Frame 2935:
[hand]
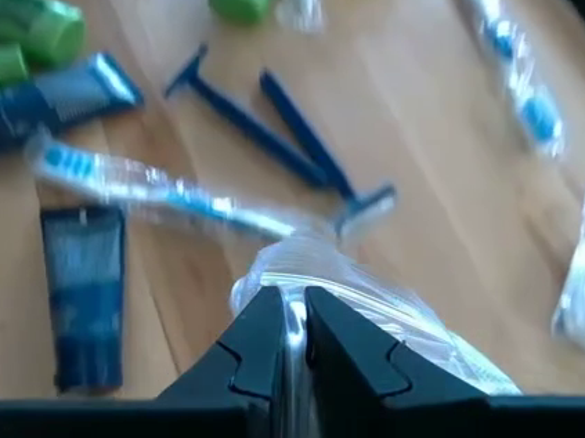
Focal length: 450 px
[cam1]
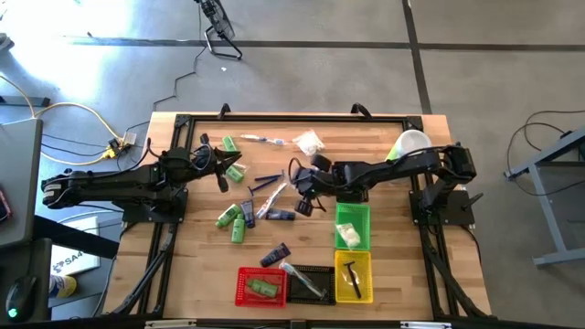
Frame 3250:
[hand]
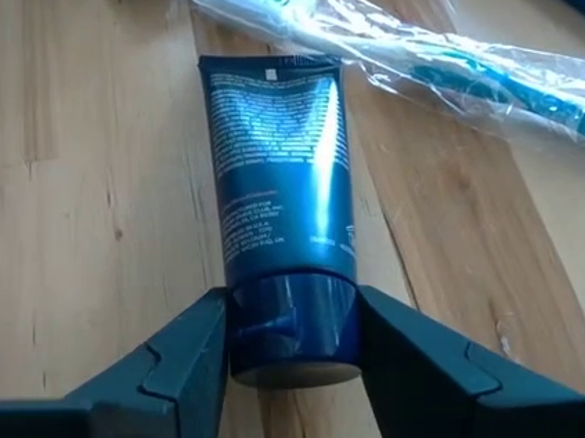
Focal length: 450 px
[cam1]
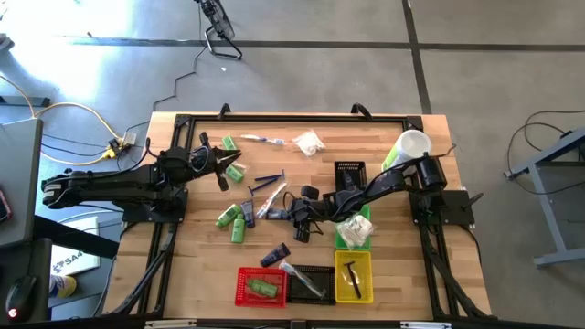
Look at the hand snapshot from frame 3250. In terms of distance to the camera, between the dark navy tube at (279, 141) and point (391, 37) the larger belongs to point (391, 37).
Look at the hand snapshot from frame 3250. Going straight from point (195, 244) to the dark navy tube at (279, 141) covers 4 centimeters.
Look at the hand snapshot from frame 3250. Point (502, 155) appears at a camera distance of 14 centimeters.
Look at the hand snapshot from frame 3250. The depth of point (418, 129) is 14 centimeters.
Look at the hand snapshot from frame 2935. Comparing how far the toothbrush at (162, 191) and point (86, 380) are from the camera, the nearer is point (86, 380).
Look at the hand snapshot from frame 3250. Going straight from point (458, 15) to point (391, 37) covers 3 centimeters.
